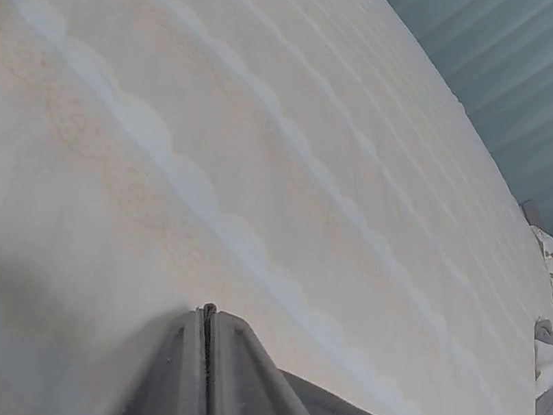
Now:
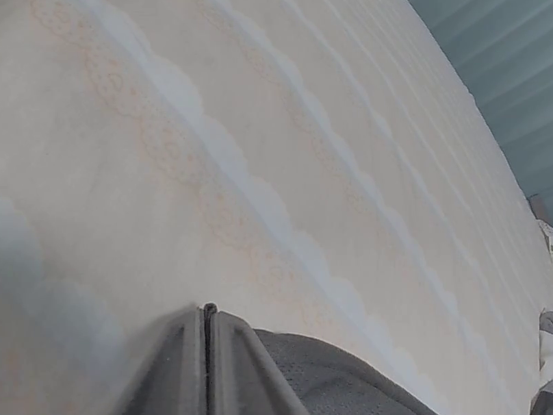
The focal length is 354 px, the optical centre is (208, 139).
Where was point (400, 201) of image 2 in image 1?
[384, 224]
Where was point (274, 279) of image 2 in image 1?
[246, 319]
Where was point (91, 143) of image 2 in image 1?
[52, 189]
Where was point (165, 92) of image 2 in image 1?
[132, 130]
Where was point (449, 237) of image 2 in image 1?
[437, 255]
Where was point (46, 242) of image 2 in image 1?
[6, 293]
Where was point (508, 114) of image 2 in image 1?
[498, 121]
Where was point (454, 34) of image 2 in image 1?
[442, 44]
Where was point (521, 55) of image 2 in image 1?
[509, 62]
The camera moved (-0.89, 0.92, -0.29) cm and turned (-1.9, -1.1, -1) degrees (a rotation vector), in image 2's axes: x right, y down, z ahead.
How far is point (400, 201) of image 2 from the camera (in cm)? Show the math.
Match in image 1: (384, 224)
Lens distortion: too large to triangulate
Depth by eye ≈ 21.8 cm
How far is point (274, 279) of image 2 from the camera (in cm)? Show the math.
Match in image 1: (246, 319)
Lens distortion: too large to triangulate
Depth by eye ≈ 12.1 cm
